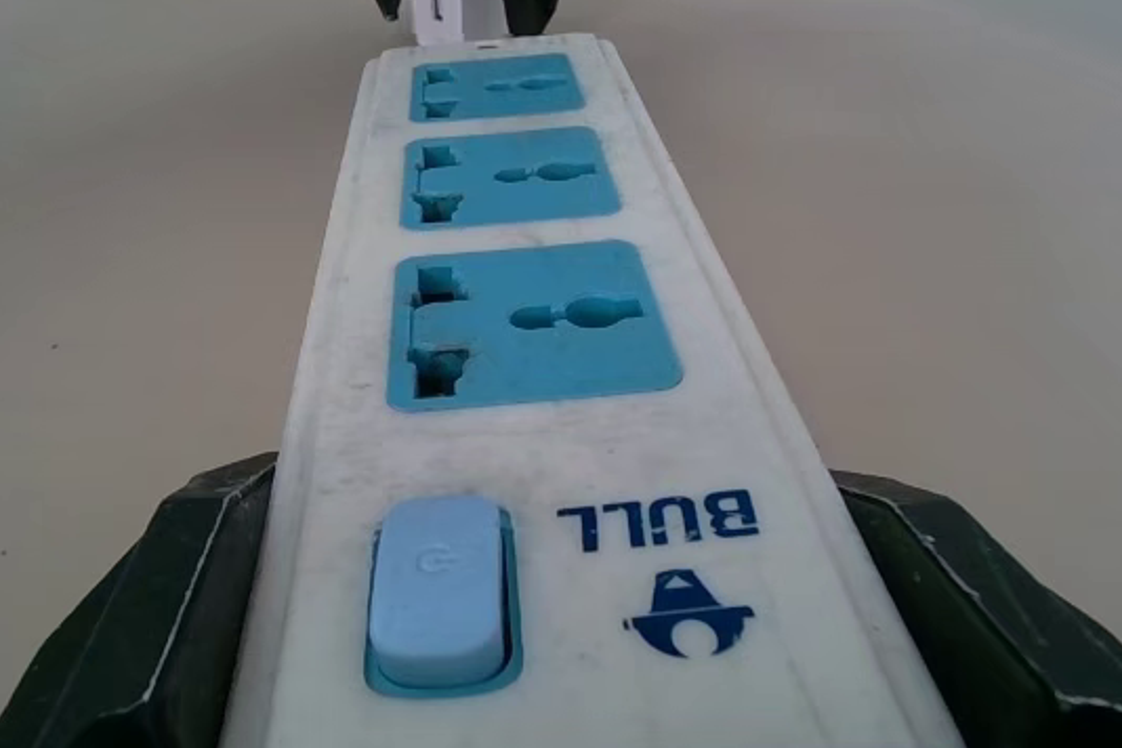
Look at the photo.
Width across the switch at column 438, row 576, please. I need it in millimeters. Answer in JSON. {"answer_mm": 10}
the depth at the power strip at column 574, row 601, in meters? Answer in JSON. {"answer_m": 0.068}
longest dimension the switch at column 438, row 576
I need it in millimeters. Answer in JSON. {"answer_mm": 16}
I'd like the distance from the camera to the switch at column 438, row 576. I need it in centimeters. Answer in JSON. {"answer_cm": 6.6}
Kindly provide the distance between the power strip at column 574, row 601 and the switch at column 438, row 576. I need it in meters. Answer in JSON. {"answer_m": 0.011}
